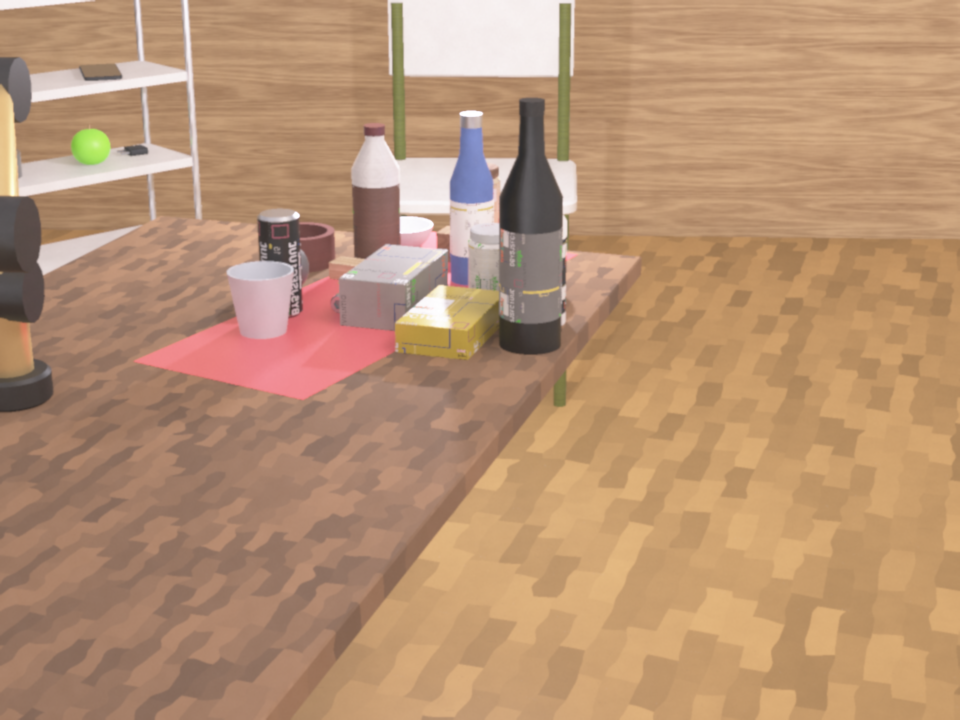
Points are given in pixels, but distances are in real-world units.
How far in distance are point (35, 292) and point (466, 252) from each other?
0.633m

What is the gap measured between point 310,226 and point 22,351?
638 millimetres

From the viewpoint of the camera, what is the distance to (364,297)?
1.997 meters

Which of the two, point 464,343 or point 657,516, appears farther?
point 657,516

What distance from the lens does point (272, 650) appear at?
1.266 meters

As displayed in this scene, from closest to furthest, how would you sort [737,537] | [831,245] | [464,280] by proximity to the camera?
1. [464,280]
2. [737,537]
3. [831,245]

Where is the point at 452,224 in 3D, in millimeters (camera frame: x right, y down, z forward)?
(-37, -184, 2166)

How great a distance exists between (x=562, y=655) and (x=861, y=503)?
0.813 metres

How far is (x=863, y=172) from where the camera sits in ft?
15.429

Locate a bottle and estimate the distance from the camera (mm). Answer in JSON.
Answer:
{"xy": [530, 243], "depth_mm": 1870}

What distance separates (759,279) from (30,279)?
9.631ft

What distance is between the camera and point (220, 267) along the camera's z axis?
89.29 inches

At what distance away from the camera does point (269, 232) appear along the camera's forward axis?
2.006m

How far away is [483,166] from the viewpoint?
2140mm

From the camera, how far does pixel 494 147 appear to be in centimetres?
473.4

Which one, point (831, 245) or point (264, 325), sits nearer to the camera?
point (264, 325)

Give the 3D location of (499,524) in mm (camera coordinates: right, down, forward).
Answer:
(36, 303, 2939)

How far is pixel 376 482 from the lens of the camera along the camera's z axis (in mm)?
1570
